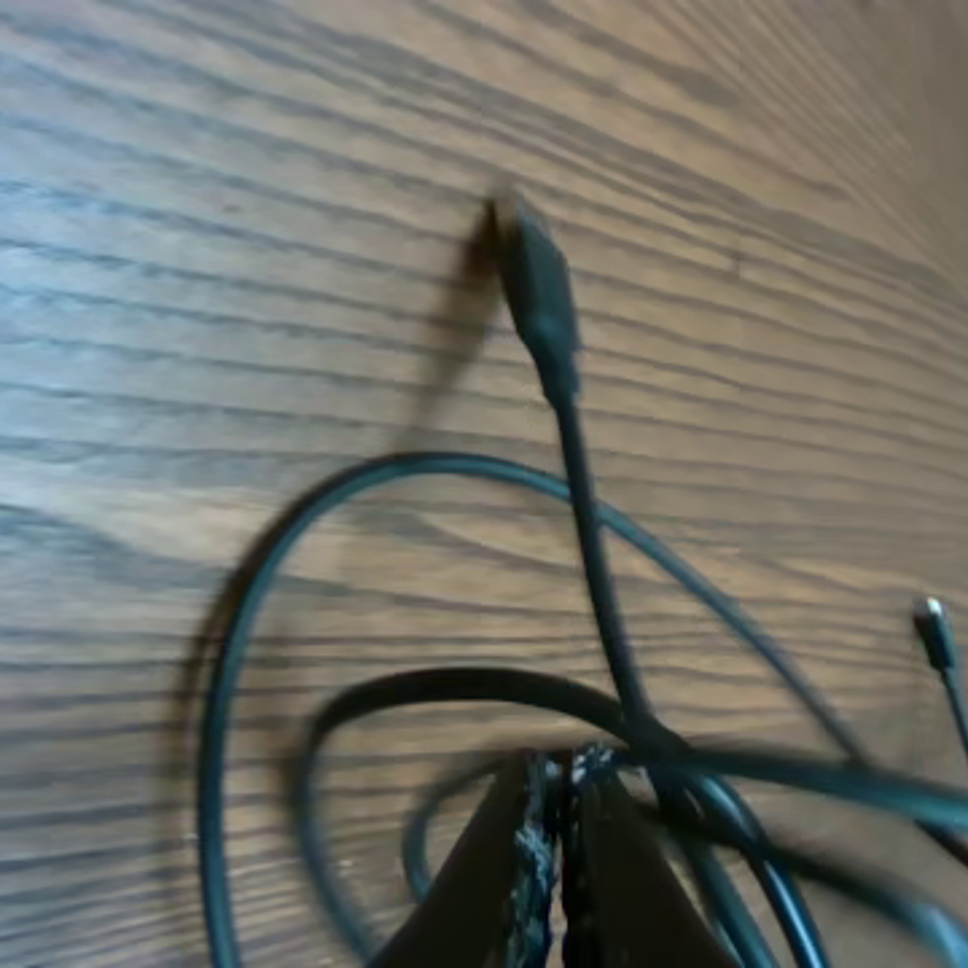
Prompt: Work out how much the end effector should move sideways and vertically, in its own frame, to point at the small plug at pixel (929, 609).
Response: Right 5.9 inches, down 5.3 inches.

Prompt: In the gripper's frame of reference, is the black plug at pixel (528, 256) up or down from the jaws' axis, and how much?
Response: Up 1.5 inches.

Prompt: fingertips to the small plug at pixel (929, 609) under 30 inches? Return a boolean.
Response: True

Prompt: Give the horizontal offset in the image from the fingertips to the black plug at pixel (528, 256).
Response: Left 0.3 inches.

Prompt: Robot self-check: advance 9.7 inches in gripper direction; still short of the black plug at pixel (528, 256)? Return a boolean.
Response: False

